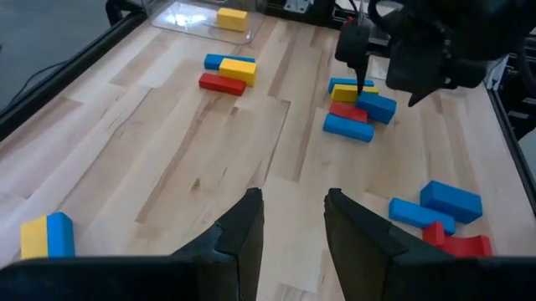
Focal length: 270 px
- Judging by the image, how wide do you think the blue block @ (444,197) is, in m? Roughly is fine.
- ~0.03 metres
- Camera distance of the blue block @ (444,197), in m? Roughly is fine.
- ~0.33 metres
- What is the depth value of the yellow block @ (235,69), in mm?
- ~458 millimetres
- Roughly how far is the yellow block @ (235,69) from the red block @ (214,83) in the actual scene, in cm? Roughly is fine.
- ~4 centimetres
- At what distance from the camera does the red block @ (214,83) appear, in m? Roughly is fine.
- ~0.46 metres
